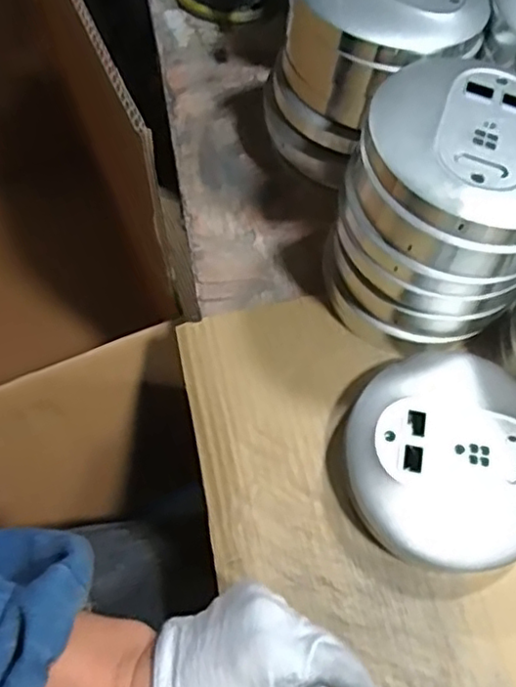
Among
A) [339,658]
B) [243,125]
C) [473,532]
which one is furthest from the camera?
[243,125]

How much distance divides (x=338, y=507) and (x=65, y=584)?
17.6 centimetres

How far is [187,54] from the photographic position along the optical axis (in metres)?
0.577

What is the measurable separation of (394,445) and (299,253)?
18.1 cm

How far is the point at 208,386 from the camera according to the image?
44.8 cm

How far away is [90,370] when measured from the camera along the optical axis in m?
0.544

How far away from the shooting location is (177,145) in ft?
1.752

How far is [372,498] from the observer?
1.233 feet

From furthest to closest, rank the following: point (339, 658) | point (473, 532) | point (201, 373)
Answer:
point (201, 373), point (473, 532), point (339, 658)

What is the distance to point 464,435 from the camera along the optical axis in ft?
1.278

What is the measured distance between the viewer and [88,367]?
542 millimetres

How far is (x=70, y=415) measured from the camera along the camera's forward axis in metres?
0.560

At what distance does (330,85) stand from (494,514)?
0.307m

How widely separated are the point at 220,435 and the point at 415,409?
0.432 feet

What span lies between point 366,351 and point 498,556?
15.8 centimetres

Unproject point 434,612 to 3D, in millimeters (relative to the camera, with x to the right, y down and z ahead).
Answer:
(108, 163, 385)

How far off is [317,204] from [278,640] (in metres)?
0.326

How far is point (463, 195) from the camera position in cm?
31.9

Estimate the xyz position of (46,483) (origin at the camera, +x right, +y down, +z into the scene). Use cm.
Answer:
(-18.8, 12.4, 57.8)

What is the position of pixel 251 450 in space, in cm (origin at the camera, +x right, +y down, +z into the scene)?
(-0.4, 7.1, 42.5)

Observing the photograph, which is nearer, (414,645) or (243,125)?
(414,645)

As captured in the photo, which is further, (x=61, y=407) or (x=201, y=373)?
(x=61, y=407)

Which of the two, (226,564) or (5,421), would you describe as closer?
(226,564)
